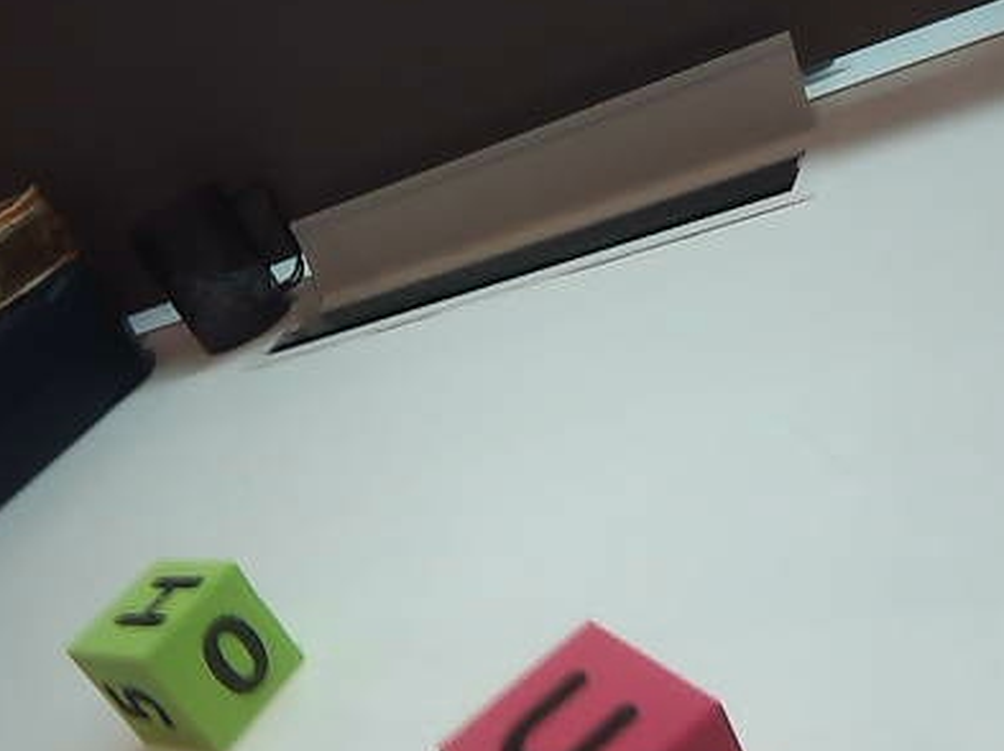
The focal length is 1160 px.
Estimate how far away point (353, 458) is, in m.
0.591
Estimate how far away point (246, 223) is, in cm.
84.1
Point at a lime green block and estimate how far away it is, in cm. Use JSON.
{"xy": [187, 652], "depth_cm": 41.1}
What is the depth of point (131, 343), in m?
0.882
